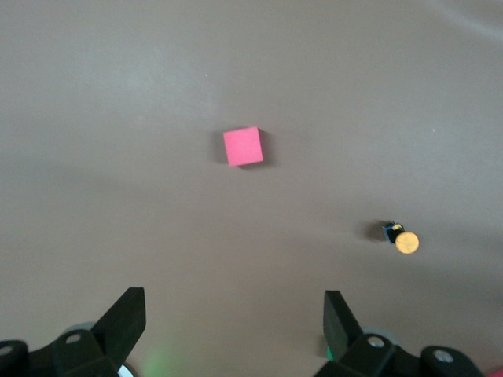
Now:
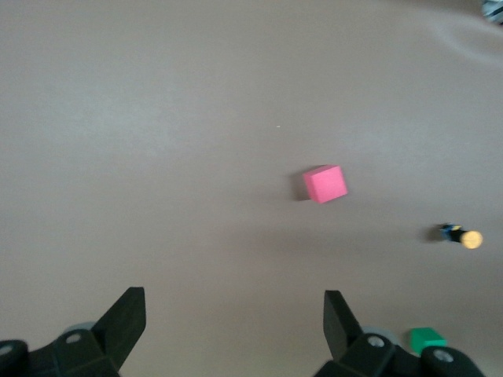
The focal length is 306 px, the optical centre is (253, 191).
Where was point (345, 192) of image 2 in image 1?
[261, 158]
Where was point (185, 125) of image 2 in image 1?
[107, 59]
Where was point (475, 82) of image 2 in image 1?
[456, 57]
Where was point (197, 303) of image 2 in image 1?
[101, 251]
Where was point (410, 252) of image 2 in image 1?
[341, 246]
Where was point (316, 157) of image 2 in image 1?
[245, 117]
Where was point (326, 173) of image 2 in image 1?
[242, 134]
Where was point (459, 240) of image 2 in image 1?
[394, 241]
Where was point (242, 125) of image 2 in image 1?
[167, 68]
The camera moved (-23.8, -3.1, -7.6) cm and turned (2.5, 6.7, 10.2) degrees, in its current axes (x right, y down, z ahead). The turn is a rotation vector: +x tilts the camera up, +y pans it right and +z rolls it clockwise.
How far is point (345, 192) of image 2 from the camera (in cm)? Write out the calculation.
Match in image 1: (261, 158)
Lens distortion: small
With the camera's turn undone = (261, 158) rotated by (-2.5, -6.7, -10.2) degrees = (221, 174)
Shift in x = 221 − 345 = -124 px
Pixels from centre = 221 − 253 = -32 px
Depth = (focal length × move right − pixels from centre × move ahead) ÷ shift = (306 × (-23.8) − (-32) × (-7.6)) ÷ (-124) = (-7282.8 − 243.2) ÷ (-124) = -7526 ÷ (-124) = 60.7 cm
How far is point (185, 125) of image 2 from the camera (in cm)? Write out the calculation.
Match in image 1: (107, 59)
Lens distortion: small
With the camera's turn undone = (107, 59) rotated by (-2.5, -6.7, -10.2) degrees = (42, 98)
Shift in x = 42 − 185 = -143 px
Pixels from centre = 42 − 253 = -211 px
Depth = (focal length × move right − pixels from centre × move ahead) ÷ shift = (306 × (-23.8) − (-211) × (-7.6)) ÷ (-143) = (-7282.8 − 1603.6) ÷ (-143) = -8886.4 ÷ (-143) = 62.1 cm
